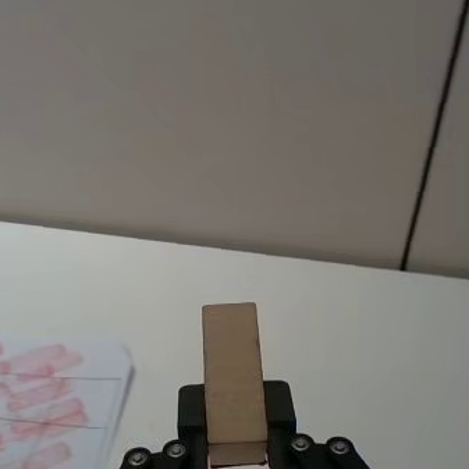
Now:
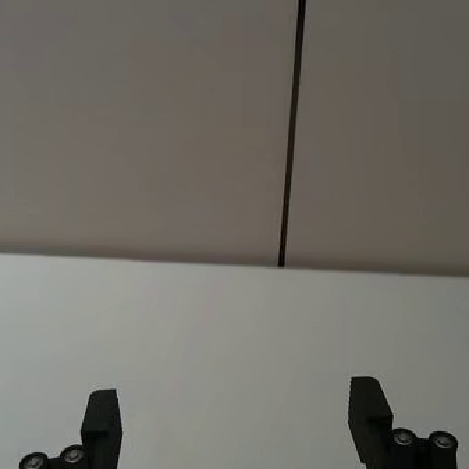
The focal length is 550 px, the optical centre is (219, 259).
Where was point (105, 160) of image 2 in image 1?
[254, 157]
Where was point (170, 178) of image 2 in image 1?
[315, 177]
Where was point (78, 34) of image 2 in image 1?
[250, 37]
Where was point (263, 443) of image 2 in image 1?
[404, 438]
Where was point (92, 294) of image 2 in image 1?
[229, 283]
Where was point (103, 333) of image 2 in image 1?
hidden
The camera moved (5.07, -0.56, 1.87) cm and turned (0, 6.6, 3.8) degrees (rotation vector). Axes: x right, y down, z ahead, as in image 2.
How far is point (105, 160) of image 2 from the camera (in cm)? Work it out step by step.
In image 1: (254, 157)
Lens distortion: small
Corrected for the turn = (254, 157) rotated by (0, -6.6, -3.8) degrees = (184, 157)
Disparity in x = 184 - 105 = 79 px
Pixels from centre = 184 - 219 = -35 px
Depth = (focal length * move right - pixels from centre * move ahead) / disparity = (550 * 5.07 - (-35) * 1.87) / 79 = (2788.5 - (-65.45)) / 79 = 2853.95 / 79 = 36.1 cm
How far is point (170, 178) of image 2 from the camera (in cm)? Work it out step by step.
In image 1: (315, 177)
Lens distortion: small
Corrected for the turn = (315, 177) rotated by (0, -6.6, -3.8) degrees = (245, 174)
Disparity in x = 245 - 170 = 75 px
Pixels from centre = 245 - 219 = 26 px
Depth = (focal length * move right - pixels from centre * move ahead) / disparity = (550 * 5.07 - 26 * 1.87) / 75 = (2788.5 - 48.62) / 75 = 2739.88 / 75 = 36.5 cm
